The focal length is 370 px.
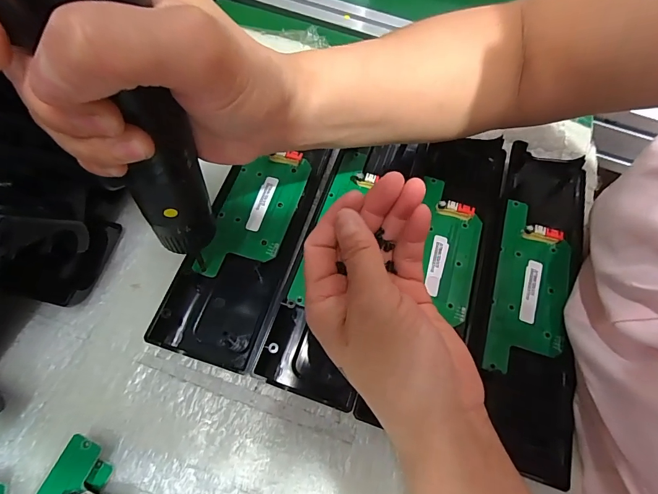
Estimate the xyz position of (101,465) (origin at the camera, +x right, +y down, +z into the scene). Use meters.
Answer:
(-0.135, 0.129, 0.218)

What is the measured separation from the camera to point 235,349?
0.249 m

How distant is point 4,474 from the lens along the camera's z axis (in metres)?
0.217

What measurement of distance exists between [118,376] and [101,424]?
28 millimetres

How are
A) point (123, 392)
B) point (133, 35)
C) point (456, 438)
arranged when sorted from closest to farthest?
point (133, 35), point (456, 438), point (123, 392)

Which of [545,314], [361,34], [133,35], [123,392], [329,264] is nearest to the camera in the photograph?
[133,35]

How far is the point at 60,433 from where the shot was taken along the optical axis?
0.228 metres

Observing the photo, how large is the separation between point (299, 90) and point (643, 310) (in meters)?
0.187

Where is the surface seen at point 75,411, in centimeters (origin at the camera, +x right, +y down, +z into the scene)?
(-15.9, 10.4, 23.2)

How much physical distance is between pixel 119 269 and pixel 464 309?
0.824 ft

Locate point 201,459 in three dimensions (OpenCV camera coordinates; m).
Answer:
(-0.077, 0.129, 0.224)

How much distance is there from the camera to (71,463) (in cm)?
20.6

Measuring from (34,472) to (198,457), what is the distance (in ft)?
0.313

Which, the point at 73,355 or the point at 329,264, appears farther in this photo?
the point at 73,355

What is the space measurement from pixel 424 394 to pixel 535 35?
0.732ft

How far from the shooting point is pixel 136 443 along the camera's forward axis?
226mm

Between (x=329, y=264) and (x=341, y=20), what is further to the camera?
(x=341, y=20)

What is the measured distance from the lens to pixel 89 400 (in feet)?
0.770

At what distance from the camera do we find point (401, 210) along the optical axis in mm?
196

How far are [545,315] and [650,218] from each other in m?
0.115

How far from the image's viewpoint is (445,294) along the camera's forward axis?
0.869ft

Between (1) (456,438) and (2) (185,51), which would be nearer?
(2) (185,51)

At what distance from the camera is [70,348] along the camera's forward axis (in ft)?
0.811
